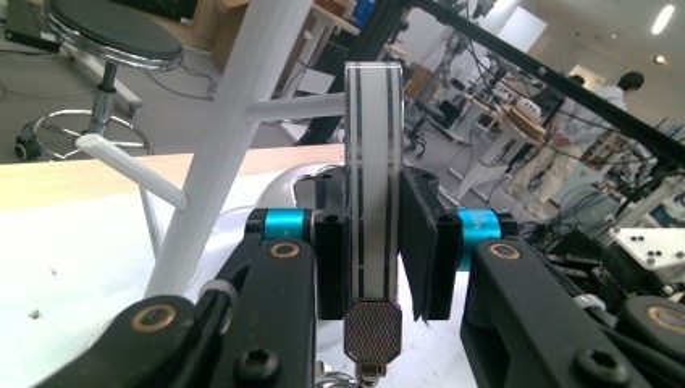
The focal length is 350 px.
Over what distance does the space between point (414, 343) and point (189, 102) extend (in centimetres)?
195.7

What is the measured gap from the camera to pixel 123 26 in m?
0.926

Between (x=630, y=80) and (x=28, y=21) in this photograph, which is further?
(x=630, y=80)

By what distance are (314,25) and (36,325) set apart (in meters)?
2.190

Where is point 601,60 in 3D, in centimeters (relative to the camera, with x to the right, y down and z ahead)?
(288.2, -148.5, 387.0)

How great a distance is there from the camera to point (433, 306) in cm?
8.3

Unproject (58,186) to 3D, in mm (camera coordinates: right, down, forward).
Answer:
(-239, -6, 293)

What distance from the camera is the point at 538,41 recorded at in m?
4.132

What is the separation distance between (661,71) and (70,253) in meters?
5.032

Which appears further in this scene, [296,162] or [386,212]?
[296,162]

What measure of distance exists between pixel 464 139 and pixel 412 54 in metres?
1.138

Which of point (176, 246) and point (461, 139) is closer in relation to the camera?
point (176, 246)

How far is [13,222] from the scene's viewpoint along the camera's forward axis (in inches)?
9.83

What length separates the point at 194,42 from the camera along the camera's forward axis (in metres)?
2.439

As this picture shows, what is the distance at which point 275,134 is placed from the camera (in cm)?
208.2

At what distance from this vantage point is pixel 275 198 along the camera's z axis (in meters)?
0.268

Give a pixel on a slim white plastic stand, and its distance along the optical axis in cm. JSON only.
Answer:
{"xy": [233, 138], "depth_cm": 14.2}

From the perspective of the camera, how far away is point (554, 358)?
48 mm
